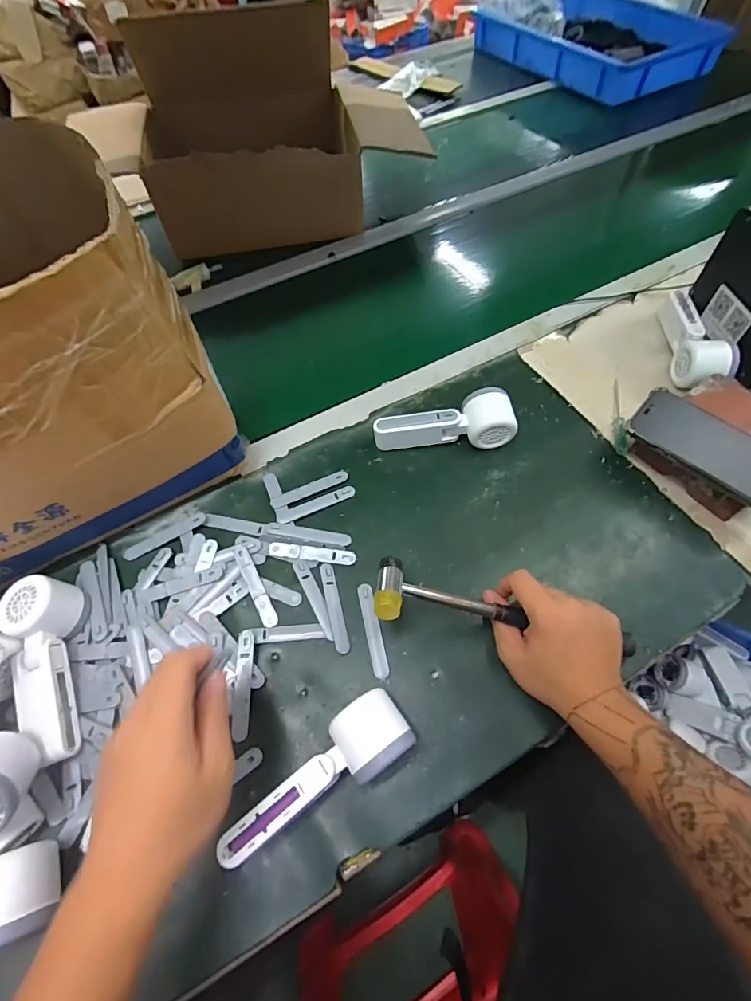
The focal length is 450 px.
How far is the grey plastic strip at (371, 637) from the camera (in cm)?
45.2
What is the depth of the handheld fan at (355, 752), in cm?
36.8
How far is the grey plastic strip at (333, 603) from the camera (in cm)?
46.3
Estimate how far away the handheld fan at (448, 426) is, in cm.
55.0
